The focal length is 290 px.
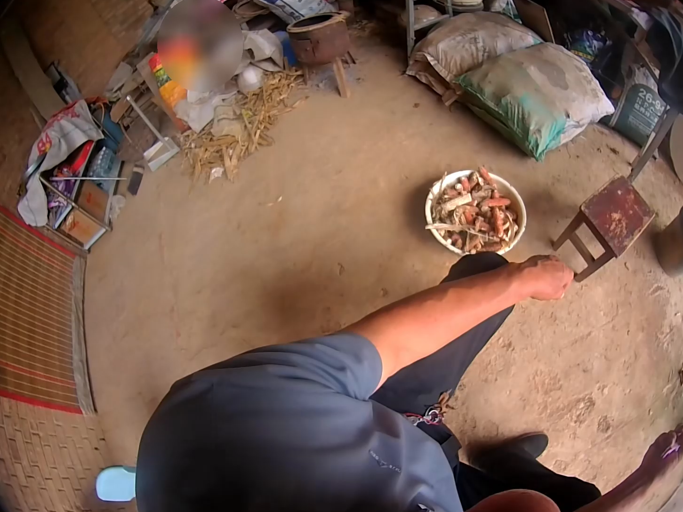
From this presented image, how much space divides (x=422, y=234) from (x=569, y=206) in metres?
0.654

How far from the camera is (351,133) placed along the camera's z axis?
1.323 m

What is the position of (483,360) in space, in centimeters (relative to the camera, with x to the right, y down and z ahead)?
(45.2, 34.1, 81.1)

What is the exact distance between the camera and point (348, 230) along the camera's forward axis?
1112mm

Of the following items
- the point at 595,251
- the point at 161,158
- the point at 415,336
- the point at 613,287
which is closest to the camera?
the point at 415,336

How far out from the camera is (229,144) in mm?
1488

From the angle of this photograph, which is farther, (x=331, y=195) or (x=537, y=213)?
(x=331, y=195)

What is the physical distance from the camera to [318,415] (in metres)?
0.198

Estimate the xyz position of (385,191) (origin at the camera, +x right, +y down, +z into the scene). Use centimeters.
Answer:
(17.5, -26.1, 114.2)

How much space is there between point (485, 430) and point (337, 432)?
0.790 m

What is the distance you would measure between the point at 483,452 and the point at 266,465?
2.785 feet

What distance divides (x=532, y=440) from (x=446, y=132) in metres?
1.305

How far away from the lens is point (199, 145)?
5.102ft

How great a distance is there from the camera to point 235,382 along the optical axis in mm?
166

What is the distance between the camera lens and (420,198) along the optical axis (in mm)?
1105

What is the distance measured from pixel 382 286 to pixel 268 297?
17.03 inches

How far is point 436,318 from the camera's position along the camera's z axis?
1.188 feet

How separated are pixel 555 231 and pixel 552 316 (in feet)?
1.090

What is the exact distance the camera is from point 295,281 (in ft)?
3.584

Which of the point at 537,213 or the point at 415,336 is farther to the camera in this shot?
the point at 537,213

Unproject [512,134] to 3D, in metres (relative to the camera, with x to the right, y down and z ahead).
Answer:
(0.719, -0.521, 0.997)

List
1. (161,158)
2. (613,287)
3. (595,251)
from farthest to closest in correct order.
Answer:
1. (161,158)
2. (595,251)
3. (613,287)

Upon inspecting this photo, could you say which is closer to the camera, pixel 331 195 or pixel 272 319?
pixel 272 319
